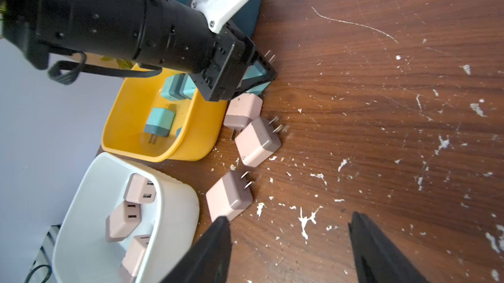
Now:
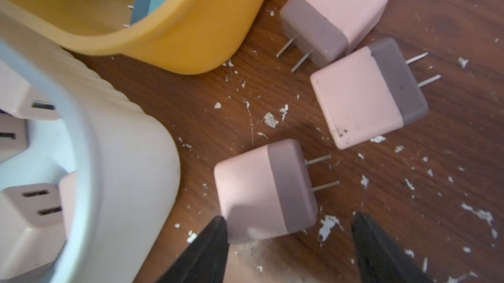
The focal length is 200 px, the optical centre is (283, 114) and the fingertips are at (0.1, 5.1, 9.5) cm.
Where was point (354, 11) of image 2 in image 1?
[244, 110]
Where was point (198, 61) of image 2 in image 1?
[196, 152]
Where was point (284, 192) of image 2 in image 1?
[228, 194]
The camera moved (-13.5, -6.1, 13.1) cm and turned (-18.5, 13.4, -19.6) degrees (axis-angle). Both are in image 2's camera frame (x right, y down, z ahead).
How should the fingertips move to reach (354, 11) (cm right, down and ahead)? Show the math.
In image 1: (244, 110)
Lens distortion: small
Without the rotation = (244, 110) rotated by (18.5, -13.4, 19.6) degrees = (204, 16)
Parallax in x = 204 − 354 = -150 px
Pixels from centre = 204 − 283 = -79 px
Depth = (focal length × move right − pixels from centre × move ahead) ÷ parallax = (200 × (-13.5) − (-79) × 13.1) ÷ (-150) = (-2700 − (-1034.9)) ÷ (-150) = -1665.1 ÷ (-150) = 11.1 cm
Right of the camera ≈ 3.9 cm
Down from the camera ≈ -5.3 cm
From the fingertips = (right, down, depth) − fingertips = (3.9, -5.3, 11.1) − (0.1, 5.1, 9.5) = (3.8, -10.4, 1.6) cm
Is that point where the fingertips would close? no
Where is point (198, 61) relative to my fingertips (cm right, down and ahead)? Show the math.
In image 1: (196, 152)
Lens distortion: small
Without the rotation = (196, 152) rotated by (18.5, -13.4, 19.6) degrees = (134, 43)
Parallax in x = 134 − 198 = -64 px
Pixels from centre = 134 − 283 = -149 px
Depth = (focal length × move right − pixels from centre × move ahead) ÷ parallax = (200 × (-13.5) − (-149) × 13.1) ÷ (-64) = (-2700 − (-1951.9)) ÷ (-64) = -748.1 ÷ (-64) = 11.7 cm
Right of the camera ≈ -5.0 cm
Down from the camera ≈ -2.9 cm
From the fingertips = (right, down, depth) − fingertips = (-5.0, -2.9, 11.7) − (0.1, 5.1, 9.5) = (-5.1, -8.0, 2.2) cm
Is that point where the fingertips would close? no
